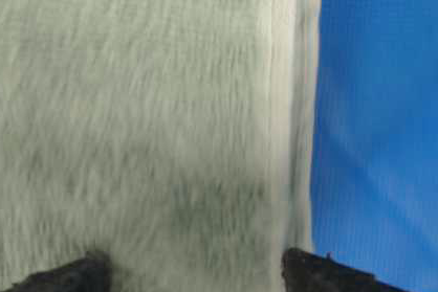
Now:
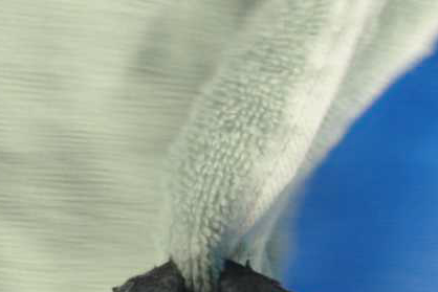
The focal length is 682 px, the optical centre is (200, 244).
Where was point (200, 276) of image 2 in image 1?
moved
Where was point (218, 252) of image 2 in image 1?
moved
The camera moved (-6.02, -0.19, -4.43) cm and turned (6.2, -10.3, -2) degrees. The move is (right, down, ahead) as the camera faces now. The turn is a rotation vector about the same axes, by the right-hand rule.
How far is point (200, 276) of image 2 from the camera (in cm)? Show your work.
Match in image 1: it moved, so can't triangulate
Estimated depth ≈ 13.0 cm
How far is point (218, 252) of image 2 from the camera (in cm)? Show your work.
Match in image 1: it moved, so can't triangulate
Estimated depth ≈ 13.1 cm
